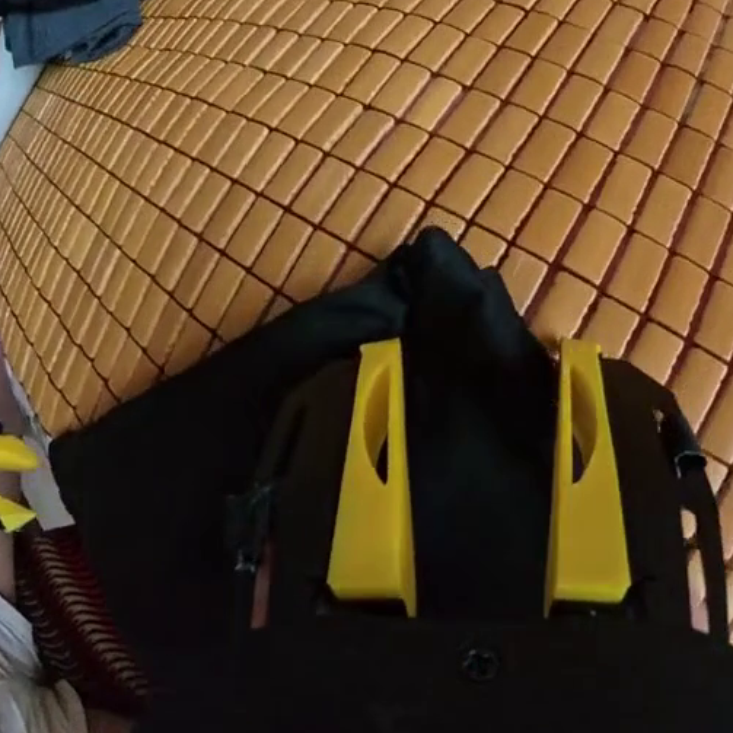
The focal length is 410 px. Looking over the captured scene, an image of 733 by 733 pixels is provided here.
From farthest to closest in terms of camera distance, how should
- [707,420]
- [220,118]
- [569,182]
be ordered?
[220,118] > [569,182] > [707,420]

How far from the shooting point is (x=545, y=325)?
16.6cm

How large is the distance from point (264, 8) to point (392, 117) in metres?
0.19

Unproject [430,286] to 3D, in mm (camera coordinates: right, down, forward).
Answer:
(27, -35, 175)

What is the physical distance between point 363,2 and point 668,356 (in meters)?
0.30

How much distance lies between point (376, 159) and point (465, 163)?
0.05m

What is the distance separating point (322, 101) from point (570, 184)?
157 millimetres

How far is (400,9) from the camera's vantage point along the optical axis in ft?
0.70

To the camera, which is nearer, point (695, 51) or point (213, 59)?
point (695, 51)

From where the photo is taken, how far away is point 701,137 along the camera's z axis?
14.3 cm

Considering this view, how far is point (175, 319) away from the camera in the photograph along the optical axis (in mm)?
240

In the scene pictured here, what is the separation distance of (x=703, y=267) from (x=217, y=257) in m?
0.26

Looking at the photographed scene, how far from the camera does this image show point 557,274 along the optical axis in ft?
0.54

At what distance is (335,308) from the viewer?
19.0cm

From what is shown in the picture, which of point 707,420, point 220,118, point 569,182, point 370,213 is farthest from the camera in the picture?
point 220,118

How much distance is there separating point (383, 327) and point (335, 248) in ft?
0.17

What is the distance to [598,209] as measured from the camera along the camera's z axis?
162 mm

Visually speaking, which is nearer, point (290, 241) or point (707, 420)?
point (707, 420)

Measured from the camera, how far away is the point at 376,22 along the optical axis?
0.22 metres

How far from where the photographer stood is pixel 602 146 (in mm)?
164

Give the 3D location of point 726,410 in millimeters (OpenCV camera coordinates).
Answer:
(153, 22, 130)

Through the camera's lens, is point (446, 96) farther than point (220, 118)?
No

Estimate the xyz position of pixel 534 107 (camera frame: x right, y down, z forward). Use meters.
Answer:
(0.083, -0.141, 0.179)
